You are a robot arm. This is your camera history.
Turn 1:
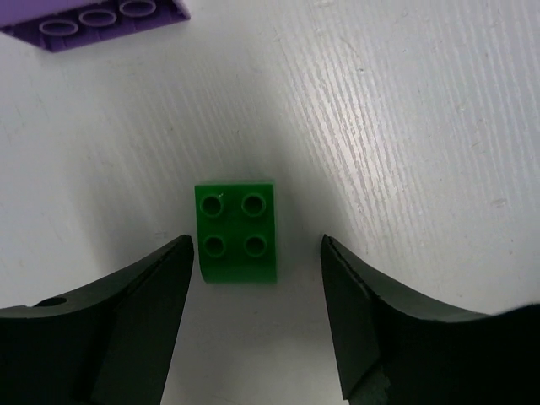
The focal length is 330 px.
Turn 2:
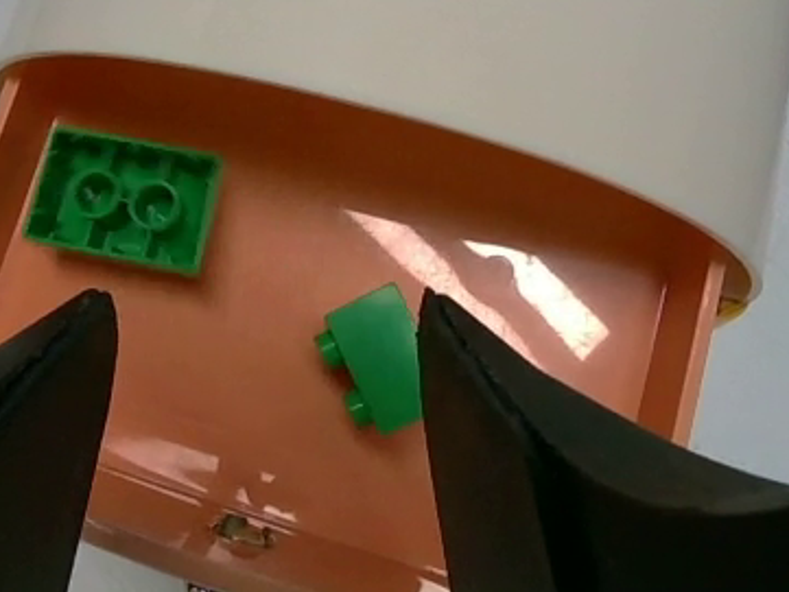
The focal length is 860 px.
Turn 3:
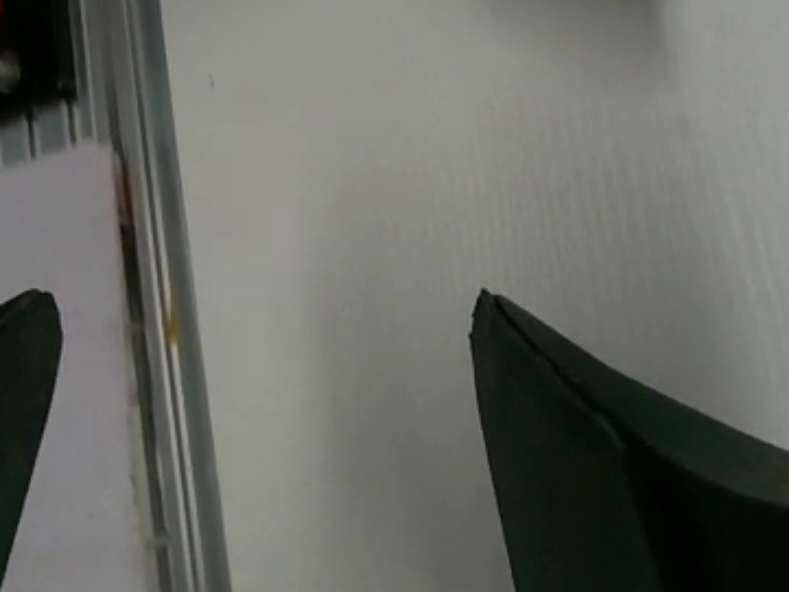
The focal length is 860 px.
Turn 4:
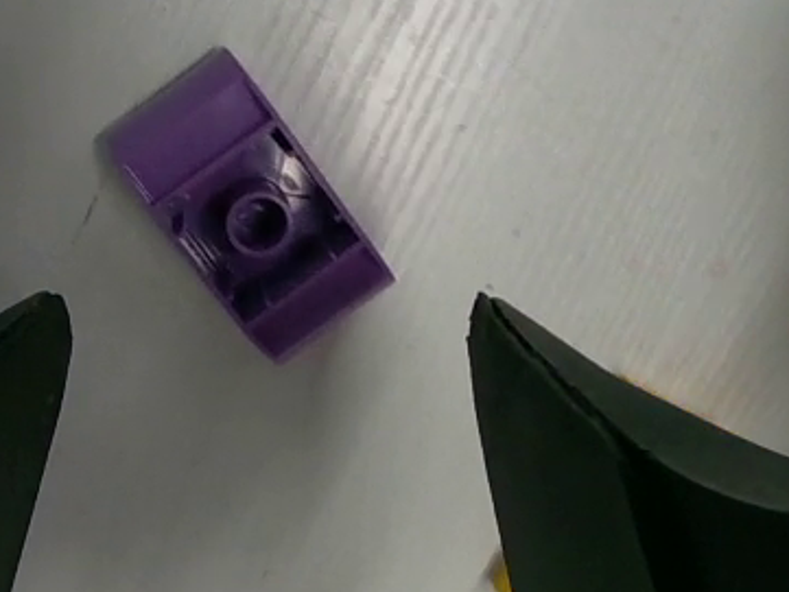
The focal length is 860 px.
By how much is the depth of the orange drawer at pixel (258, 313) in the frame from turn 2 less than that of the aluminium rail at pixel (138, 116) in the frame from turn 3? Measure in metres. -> 0.16 meters.
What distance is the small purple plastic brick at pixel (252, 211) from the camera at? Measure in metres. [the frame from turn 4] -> ~0.17 meters.
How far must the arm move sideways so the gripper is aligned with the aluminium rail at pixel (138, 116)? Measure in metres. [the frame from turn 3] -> Left: 0.07 meters.
